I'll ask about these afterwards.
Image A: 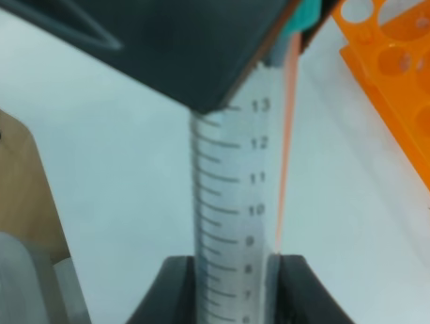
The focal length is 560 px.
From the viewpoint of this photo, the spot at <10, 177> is 1147 mm away.
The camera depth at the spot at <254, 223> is 98 mm.
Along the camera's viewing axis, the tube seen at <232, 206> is 96 mm out.
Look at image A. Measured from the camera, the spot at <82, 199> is 365 mm away.
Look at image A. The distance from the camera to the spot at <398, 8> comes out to 333 mm.
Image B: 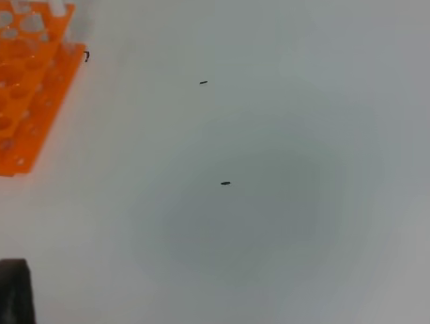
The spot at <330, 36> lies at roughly 581 mm from the camera.
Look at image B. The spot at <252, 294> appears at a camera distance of 398 mm.
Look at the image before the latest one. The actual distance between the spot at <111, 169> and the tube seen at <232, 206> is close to 279 mm.
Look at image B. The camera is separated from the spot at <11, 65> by 482 mm.
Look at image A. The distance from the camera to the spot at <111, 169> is 366 mm.
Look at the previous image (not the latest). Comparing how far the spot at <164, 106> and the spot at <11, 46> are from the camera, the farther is the spot at <11, 46>.
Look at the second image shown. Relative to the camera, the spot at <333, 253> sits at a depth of 416 mm.
